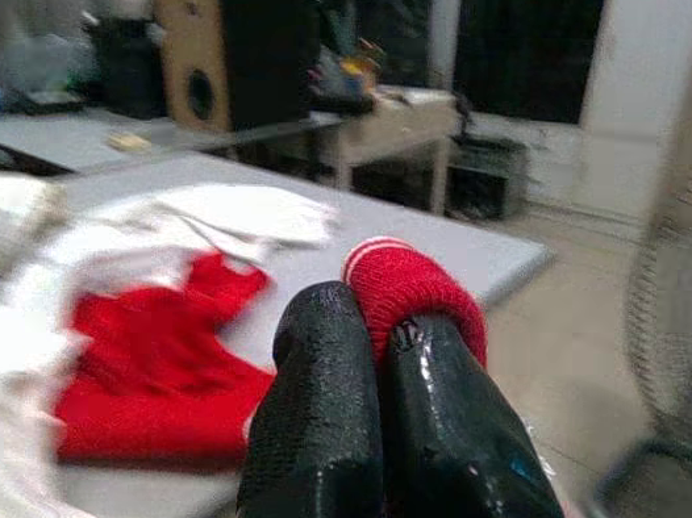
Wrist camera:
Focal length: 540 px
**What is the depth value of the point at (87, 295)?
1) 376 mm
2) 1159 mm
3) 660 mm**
1)

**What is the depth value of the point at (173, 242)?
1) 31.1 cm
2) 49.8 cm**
2)

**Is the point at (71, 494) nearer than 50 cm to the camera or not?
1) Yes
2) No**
1)

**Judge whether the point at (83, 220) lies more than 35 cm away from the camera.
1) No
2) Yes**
2)

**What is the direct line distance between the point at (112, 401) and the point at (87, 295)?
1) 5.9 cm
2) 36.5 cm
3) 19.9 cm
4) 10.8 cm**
4)

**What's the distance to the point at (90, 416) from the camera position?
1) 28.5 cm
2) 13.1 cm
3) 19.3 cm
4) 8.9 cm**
1)

